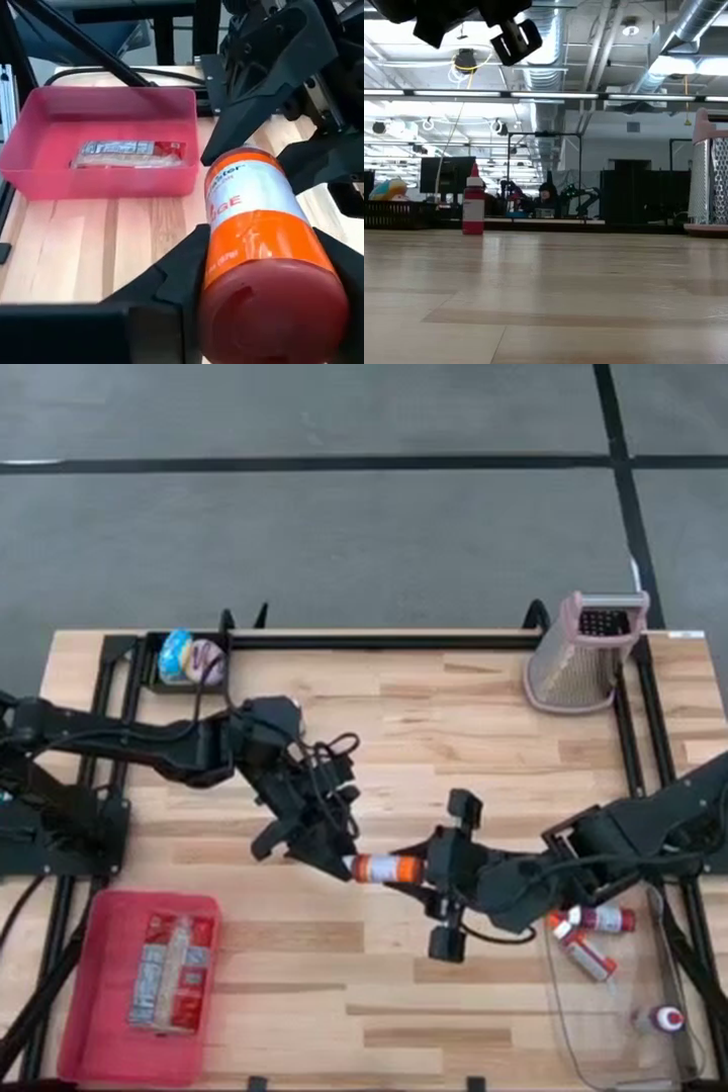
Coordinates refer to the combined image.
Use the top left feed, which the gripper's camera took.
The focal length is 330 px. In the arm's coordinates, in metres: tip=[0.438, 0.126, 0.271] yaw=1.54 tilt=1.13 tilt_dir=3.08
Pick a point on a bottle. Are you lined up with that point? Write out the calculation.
Bottle: at (257, 232)
Where the gripper would land, going straight down: (259, 239)
Gap right in the picture ≈ -0.005 m
Gap up in the picture ≈ -0.017 m, ignoring height (the point only appears above the landing spot because of the viewpoint)
Picture right, in the arm's axes = (cos(yaw), sin(yaw)) = (cos(1.54), sin(1.54)) = (0.031, 1.000)
Picture up, in the arm's axes = (-sin(yaw), cos(yaw)) = (-1.000, 0.031)
Move = gap right × picture right + gap up × picture up = -0.005 × (0.031, 1.000) + (-0.017) × (-1.000, 0.031) = (0.017, -0.006) m
Goal = tip + move = (0.438, 0.126) + (0.017, -0.006) = (0.455, 0.120) m
Distance to move = √(0.017² + (-0.006)²) = 0.018 m
Lined up (within 0.02 m)? 0.018 < 0.02, so yes
